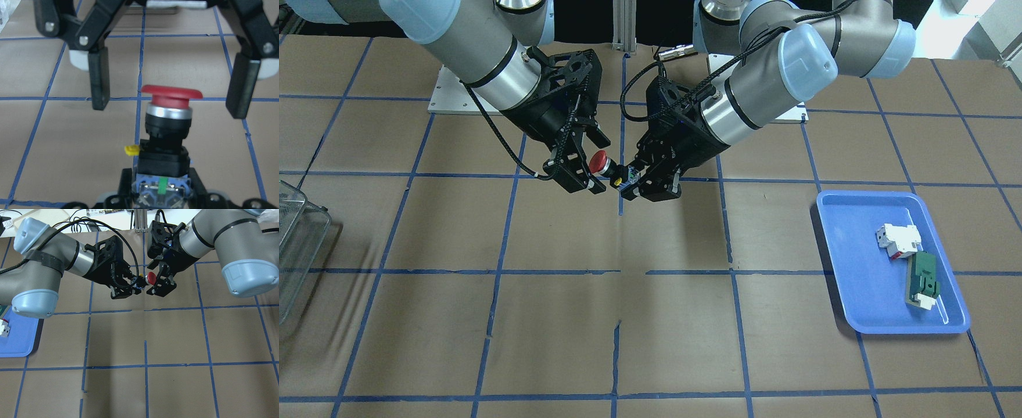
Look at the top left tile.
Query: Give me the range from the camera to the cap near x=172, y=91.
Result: approximately 11.5 cm
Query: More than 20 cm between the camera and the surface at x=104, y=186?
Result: yes
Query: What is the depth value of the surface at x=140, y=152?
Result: approximately 12.3 cm
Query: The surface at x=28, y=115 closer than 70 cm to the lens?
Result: yes
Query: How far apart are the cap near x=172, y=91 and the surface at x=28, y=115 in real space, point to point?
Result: approximately 48.5 cm
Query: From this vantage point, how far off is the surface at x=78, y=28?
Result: approximately 11.5 cm
